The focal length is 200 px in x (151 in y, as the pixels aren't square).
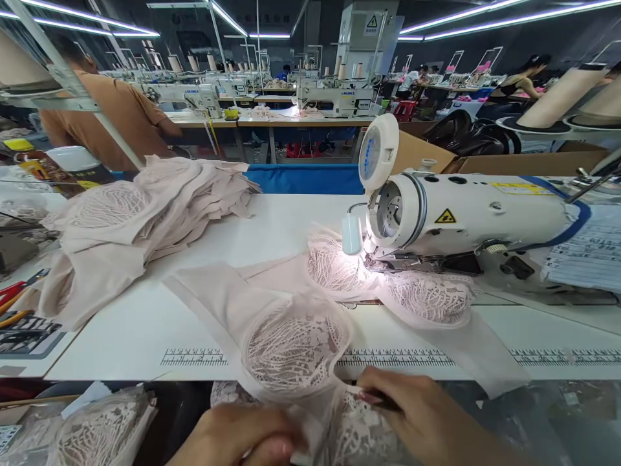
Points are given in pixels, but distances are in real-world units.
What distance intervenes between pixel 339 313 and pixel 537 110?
608 mm

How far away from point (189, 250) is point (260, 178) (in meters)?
0.523

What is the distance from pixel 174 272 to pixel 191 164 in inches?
11.91

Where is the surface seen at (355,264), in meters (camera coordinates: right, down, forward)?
(0.084, 0.077, 0.386)

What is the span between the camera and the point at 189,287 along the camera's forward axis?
0.352 m

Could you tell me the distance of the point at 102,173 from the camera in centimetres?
42.0

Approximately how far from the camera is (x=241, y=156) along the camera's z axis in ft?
6.462

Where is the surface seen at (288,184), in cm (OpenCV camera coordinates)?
(-9.2, -26.6, 84.0)

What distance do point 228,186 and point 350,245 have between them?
1.158 ft

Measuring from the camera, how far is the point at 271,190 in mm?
830

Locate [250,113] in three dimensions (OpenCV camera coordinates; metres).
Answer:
(-0.452, -1.187, 1.503)

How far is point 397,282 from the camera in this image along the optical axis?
0.377m

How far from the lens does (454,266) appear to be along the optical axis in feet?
1.469

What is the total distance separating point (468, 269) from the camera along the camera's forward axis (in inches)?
17.16

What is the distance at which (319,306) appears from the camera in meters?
0.332

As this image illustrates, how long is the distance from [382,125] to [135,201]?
0.395 meters

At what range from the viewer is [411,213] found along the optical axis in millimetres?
208

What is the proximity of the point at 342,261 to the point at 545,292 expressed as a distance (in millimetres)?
362
